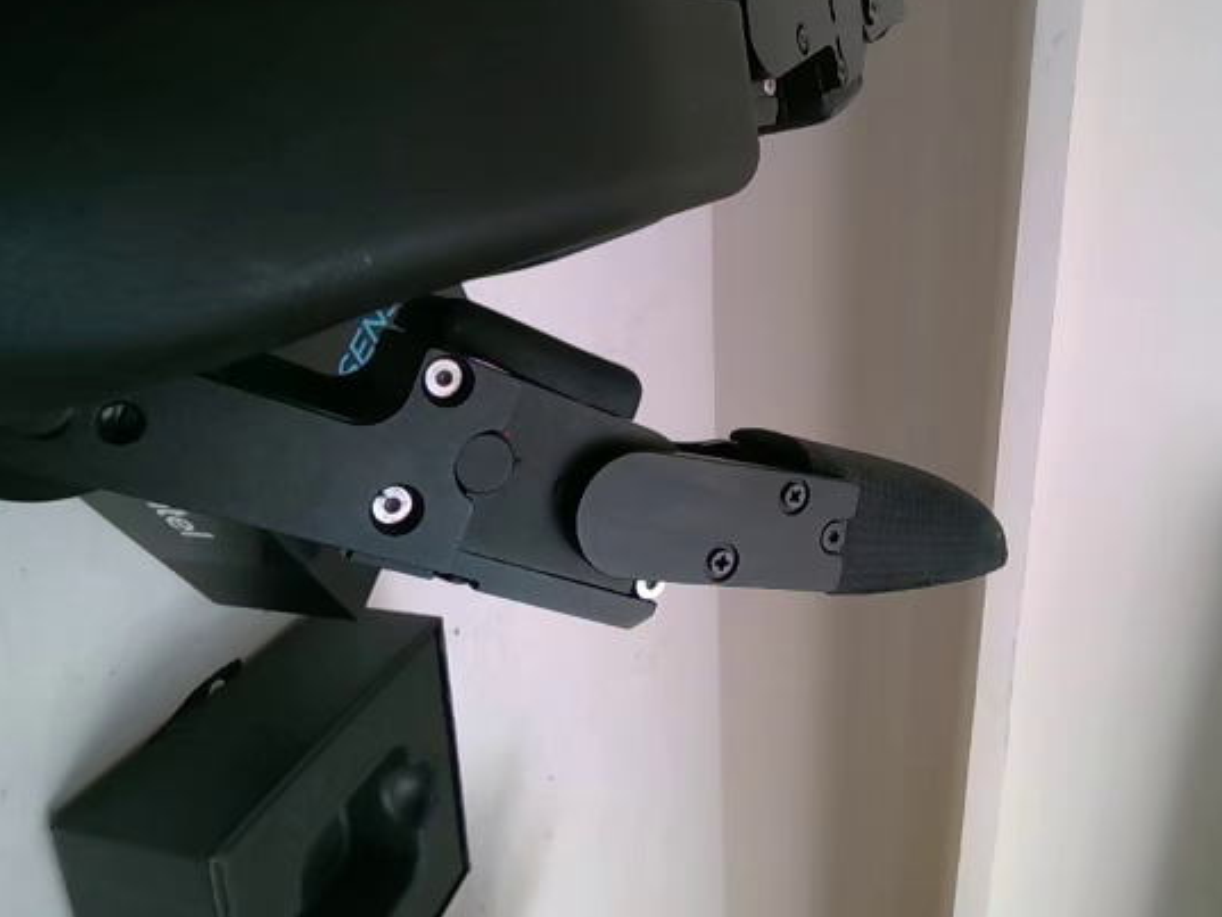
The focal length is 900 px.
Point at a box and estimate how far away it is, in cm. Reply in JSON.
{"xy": [301, 811], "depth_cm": 12.6}
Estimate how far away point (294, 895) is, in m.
0.125
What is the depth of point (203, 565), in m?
0.136
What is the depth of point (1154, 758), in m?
0.477
